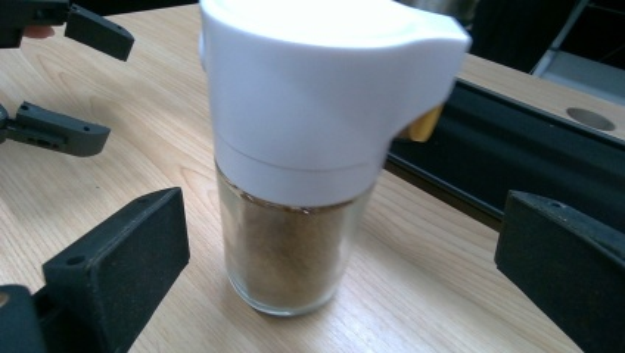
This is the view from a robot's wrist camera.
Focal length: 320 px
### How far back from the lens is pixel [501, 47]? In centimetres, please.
That's 175.8 centimetres.

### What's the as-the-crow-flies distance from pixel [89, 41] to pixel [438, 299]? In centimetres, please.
That's roughly 25.4 centimetres.

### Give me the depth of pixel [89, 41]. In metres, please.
The depth is 0.201 metres.

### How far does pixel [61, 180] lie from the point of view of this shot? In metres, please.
Maybe 0.178 metres.

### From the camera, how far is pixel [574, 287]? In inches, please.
It's about 2.7 inches away.

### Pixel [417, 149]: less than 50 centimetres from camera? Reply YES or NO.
YES

